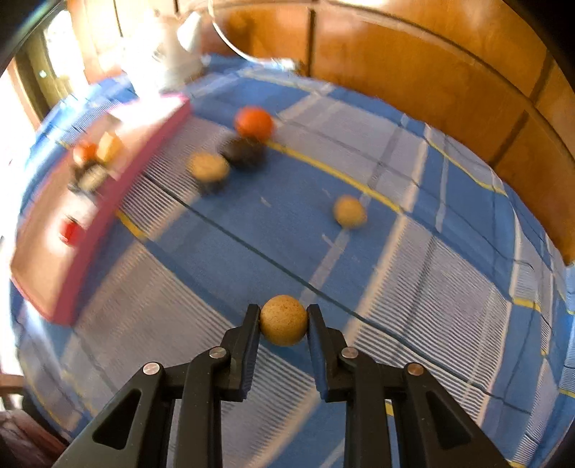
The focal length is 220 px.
Estimate how far from the lens the point at (391, 279) is. Measure in mm. Number only.
158
What distance separates the point at (167, 84) from the point at (156, 356) in mm? Number only.
428
Calculate the distance from the point at (391, 279) to the point at (108, 336). Measure in mm. Number only.
231
How much more remote from the camera is the point at (167, 84) than the point at (156, 356) in mm? Number only.
152
Along the camera's depth axis, how much farther is the point at (313, 102) than the point at (387, 230) in mm? Number only.
87
Estimate, in the real 3D scene, the distance from the point at (387, 230) to the point at (246, 403). Measure in mm. Number only.
173
